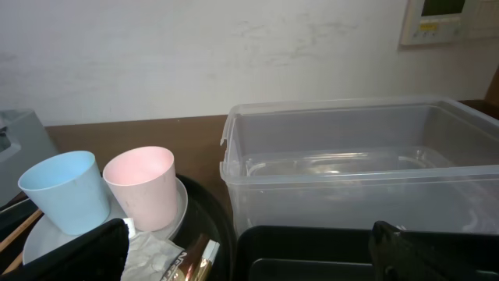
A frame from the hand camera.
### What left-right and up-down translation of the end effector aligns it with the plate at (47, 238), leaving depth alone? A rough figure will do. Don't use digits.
Left by ten inches, then down by six inches.

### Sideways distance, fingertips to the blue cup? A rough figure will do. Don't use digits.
Left by eight inches.

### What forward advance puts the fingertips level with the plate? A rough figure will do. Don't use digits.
Six inches.

